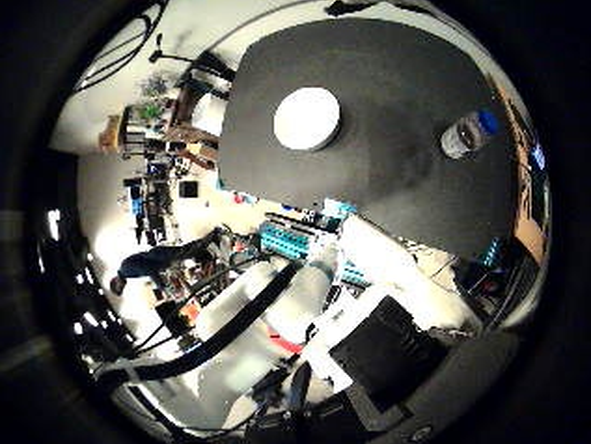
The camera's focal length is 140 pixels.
> If I'm looking through this camera, how far away is the spot at pixel x=183, y=211?
[a] 98 cm [b] 178 cm [c] 584 cm [d] 323 cm
[d]
> please estimate depth for the spot at pixel x=394, y=224
[a] 23 cm [b] 32 cm [c] 16 cm [d] 45 cm
[b]
> What's the depth of the spot at pixel x=286, y=232 in this frame?
[a] 125 cm [b] 60 cm
[b]
> At what distance from the camera does the spot at pixel x=258, y=107 appear?
[a] 5 cm [b] 46 cm [c] 22 cm [d] 11 cm
[b]
> Can you tell me which is farther away, the spot at pixel x=388, y=174 or the spot at pixel x=230, y=111?
[a] the spot at pixel x=388, y=174 [b] the spot at pixel x=230, y=111
[b]
